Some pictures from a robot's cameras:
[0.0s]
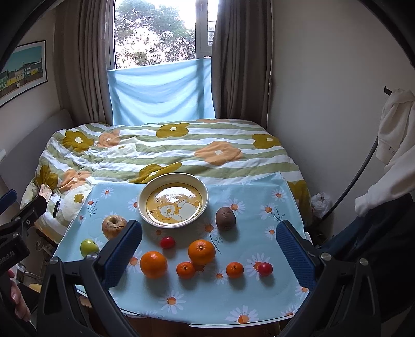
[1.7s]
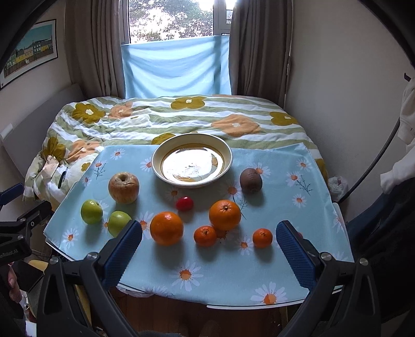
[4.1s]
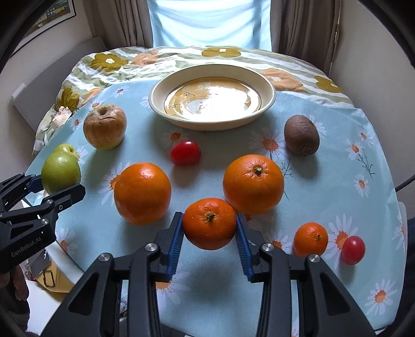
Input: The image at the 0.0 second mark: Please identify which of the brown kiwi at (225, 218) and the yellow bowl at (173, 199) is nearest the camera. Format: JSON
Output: {"result": "brown kiwi"}
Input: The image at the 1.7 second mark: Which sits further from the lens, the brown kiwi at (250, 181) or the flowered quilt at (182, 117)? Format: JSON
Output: {"result": "flowered quilt"}
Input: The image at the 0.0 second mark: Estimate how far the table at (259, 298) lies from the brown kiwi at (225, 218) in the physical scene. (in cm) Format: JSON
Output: {"result_cm": 20.7}
